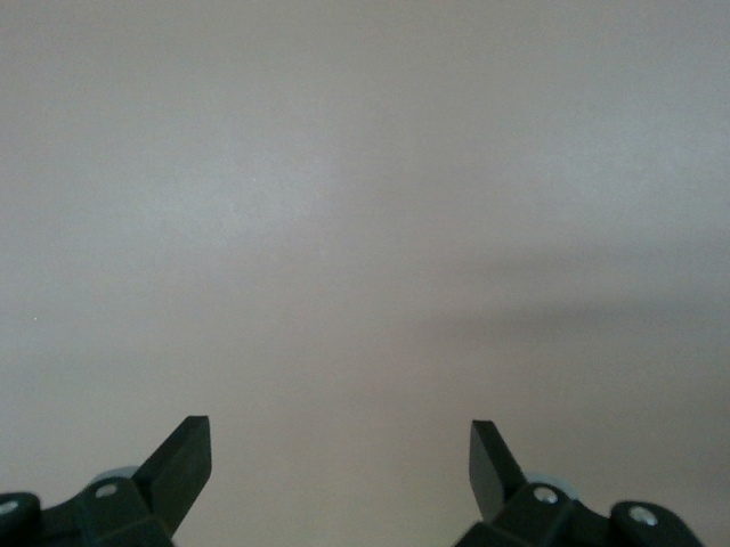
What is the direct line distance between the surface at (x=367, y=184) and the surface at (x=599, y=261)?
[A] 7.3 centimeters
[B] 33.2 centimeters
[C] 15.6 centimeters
B
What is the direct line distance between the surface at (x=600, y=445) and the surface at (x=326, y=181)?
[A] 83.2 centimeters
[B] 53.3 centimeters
B
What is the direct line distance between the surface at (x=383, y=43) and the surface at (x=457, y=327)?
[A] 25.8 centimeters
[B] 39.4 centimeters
B
